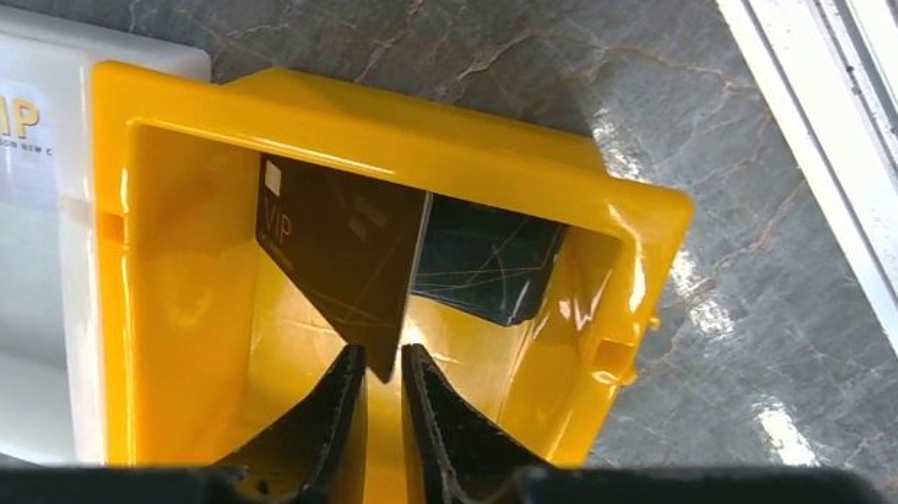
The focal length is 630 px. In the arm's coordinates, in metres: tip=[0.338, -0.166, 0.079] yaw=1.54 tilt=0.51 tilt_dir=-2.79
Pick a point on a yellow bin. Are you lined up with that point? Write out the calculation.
Yellow bin: at (219, 343)
Going straight down, the gripper lands at: (419, 274)
Gap right in the image ≈ -0.064 m
Gap up in the image ≈ -0.025 m
Image right, in the arm's axes = (cos(yaw), sin(yaw)) = (cos(1.54), sin(1.54)) = (0.031, 1.000)
Image up, in the arm's axes = (-sin(yaw), cos(yaw)) = (-1.000, 0.031)
Move = gap right · image right + gap up · image up = -0.064 · (0.031, 1.000) + (-0.025) · (-1.000, 0.031) = (0.023, -0.065) m
Target = tip + move = (0.338, -0.166) + (0.023, -0.065) = (0.361, -0.231) m
Length of the move = √(0.023² + (-0.065)²) = 0.069 m
Lined up (within 0.02 m)? 0.069 ≥ 0.02, so no
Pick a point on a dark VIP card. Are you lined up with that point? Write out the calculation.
Dark VIP card: at (339, 220)
Going straight down, the gripper lands at: (419, 274)
Gap right in the image ≈ -0.016 m
Gap up in the image ≈ 0.027 m
Image right, in the arm's axes = (cos(yaw), sin(yaw)) = (cos(1.54), sin(1.54)) = (0.031, 1.000)
Image up, in the arm's axes = (-sin(yaw), cos(yaw)) = (-1.000, 0.031)
Move = gap right · image right + gap up · image up = -0.016 · (0.031, 1.000) + 0.027 · (-1.000, 0.031) = (-0.027, -0.015) m
Target = tip + move = (0.338, -0.166) + (-0.027, -0.015) = (0.311, -0.181) m
Length of the move = √((-0.027)² + (-0.015)²) = 0.031 m
Lined up (within 0.02 m)? 0.031 ≥ 0.02, so no
